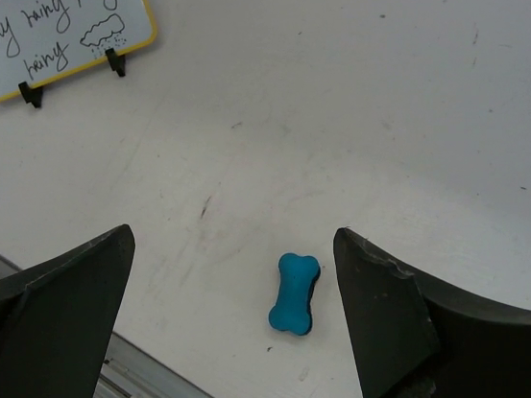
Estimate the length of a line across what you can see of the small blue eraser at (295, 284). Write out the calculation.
Real size ~ 6.8 cm
Endpoints: (288, 330), (300, 256)
Size in pixels = sqrt((300 - 288)**2 + (330 - 256)**2) = 75 px
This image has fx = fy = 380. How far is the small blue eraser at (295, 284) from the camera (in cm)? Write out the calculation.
Depth = focal length * real size / size in pixels = 380 * 6.8 / 75 = 34.5 cm
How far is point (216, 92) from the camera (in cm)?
49.9
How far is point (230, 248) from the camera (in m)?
0.405
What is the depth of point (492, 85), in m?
0.400
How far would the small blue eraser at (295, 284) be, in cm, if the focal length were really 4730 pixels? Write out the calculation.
Depth = focal length * real size / size in pixels = 4730 * 6.8 / 75 = 428.9 cm
